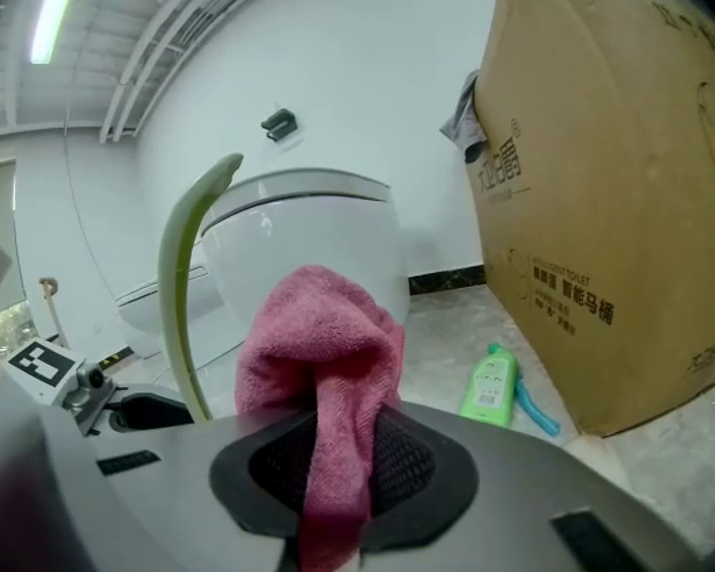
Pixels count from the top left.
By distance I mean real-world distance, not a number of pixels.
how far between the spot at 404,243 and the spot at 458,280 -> 305 mm
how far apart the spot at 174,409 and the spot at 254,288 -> 220 mm
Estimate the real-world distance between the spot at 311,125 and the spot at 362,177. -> 733 mm
